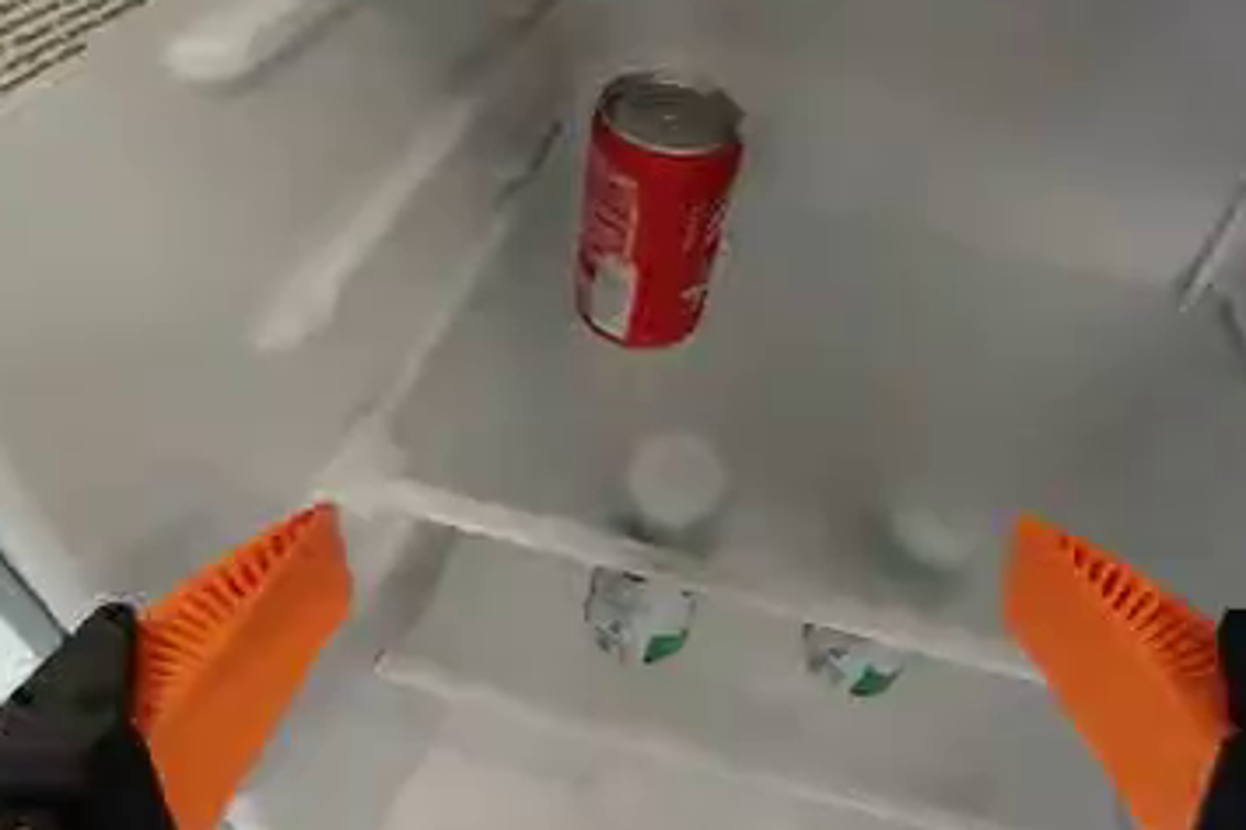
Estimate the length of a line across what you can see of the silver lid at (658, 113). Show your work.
True size ≈ 5.2 cm
Edges: (600, 113), (740, 113)
Size in pixels = 740 - 600 = 140 px
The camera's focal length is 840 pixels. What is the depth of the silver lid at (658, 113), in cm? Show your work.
Depth = focal length × true size / size in pixels = 840 × 5.2 / 140 = 31.2 cm
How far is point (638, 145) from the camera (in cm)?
29.7
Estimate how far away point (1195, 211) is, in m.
0.438
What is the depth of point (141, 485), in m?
0.199
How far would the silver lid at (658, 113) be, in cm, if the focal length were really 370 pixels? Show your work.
Depth = focal length × true size / size in pixels = 370 × 5.2 / 140 = 13.7 cm
